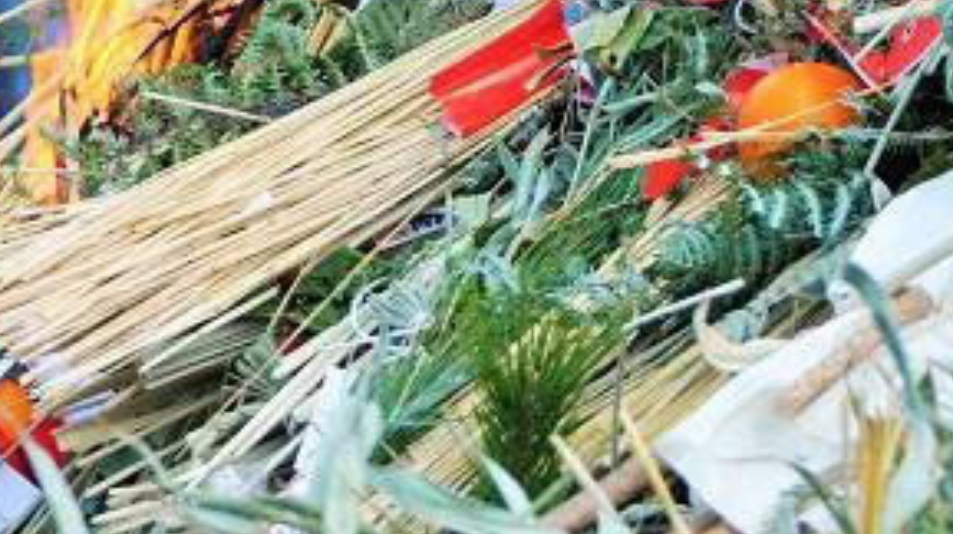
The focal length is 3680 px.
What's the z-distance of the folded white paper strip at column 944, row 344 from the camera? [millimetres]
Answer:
1642 mm.
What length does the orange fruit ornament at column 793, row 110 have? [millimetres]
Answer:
65 mm.
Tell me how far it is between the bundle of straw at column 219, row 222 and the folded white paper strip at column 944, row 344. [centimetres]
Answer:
49.9 cm.
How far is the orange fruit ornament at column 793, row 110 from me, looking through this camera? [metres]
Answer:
1.828 m.
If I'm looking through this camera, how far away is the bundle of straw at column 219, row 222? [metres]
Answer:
1.972 m.
